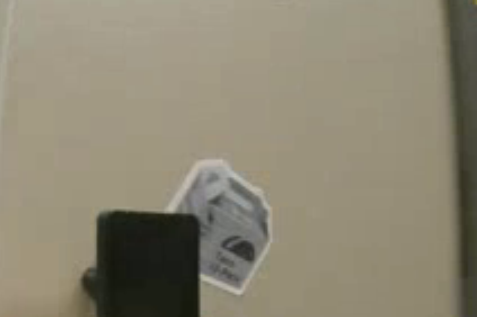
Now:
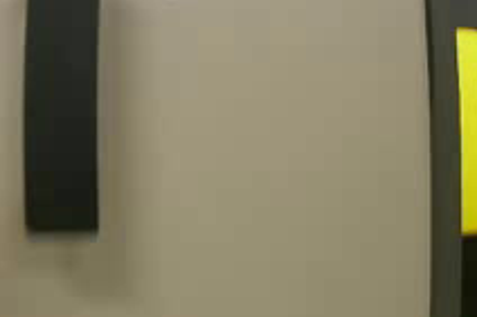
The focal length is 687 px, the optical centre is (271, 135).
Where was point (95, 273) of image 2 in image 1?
out of view
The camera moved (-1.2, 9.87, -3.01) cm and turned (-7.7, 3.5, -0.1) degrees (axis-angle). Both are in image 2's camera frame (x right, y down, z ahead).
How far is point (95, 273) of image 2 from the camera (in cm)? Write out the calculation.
Same point in image 1: out of view, so can't triangulate
Estimated depth ≈ 33.3 cm
